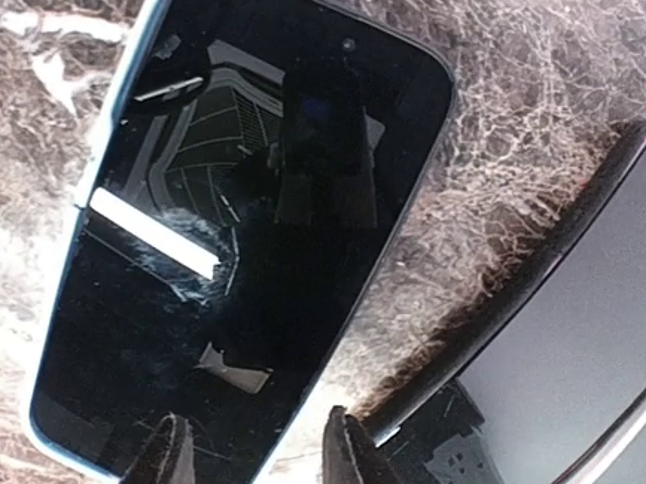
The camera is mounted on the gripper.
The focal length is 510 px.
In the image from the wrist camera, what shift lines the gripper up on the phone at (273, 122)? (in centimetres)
0.3 centimeters right, 4.9 centimeters up
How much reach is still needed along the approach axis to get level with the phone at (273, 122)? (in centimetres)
around 4.8 centimeters
